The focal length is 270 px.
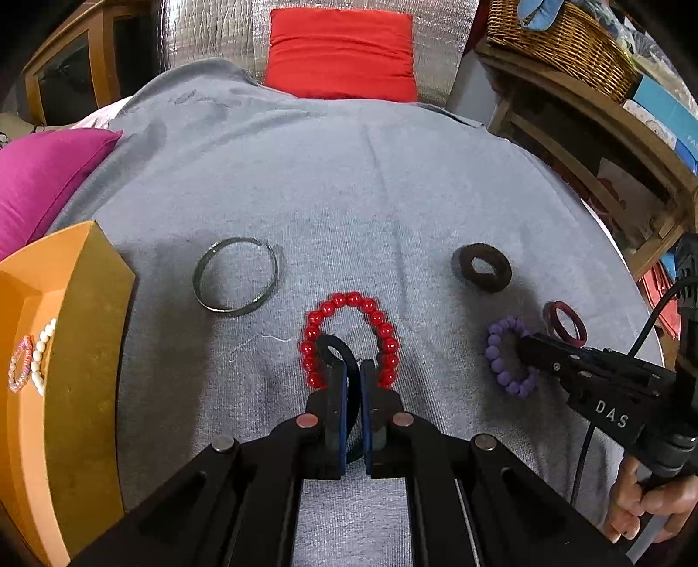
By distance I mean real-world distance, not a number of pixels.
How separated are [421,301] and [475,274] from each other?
0.165 feet

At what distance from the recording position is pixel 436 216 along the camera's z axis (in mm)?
219

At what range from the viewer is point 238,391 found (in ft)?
0.428

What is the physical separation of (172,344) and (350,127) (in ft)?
1.137

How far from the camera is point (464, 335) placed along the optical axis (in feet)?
0.519

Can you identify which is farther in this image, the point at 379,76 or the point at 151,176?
the point at 379,76

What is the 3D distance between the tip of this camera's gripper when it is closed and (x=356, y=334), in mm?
27

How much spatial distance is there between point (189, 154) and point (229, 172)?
0.097 metres

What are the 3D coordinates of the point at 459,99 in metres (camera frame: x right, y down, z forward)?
(0.410, -0.734, 0.715)

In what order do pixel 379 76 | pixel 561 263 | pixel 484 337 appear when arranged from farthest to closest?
pixel 379 76, pixel 561 263, pixel 484 337

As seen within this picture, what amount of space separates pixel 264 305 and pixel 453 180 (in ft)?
0.805

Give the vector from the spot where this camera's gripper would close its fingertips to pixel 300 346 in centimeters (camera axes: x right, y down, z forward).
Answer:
(-2.6, -0.8, 1.5)

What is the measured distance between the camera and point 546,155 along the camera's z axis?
641 millimetres

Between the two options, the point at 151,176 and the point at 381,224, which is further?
the point at 151,176

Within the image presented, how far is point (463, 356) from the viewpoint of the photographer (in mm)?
150

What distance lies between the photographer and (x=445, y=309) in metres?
0.167

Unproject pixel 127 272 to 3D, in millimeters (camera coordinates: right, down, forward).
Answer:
(-155, -18, 139)

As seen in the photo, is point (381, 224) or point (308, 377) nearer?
point (308, 377)

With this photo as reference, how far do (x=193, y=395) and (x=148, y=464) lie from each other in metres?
0.055

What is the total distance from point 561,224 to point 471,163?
15.4 centimetres

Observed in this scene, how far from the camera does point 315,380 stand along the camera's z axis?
0.135 m

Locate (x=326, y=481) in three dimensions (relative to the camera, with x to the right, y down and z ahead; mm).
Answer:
(-11, 89, 108)

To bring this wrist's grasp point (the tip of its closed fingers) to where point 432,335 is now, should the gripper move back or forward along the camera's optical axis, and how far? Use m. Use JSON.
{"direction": "forward", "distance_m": 0.025}

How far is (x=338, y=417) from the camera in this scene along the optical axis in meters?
0.081

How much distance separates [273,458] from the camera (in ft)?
0.200

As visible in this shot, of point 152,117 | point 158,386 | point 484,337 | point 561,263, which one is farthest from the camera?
point 152,117

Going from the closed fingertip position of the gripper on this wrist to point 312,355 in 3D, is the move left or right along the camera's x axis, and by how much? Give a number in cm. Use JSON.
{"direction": "left", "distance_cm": 1.9}
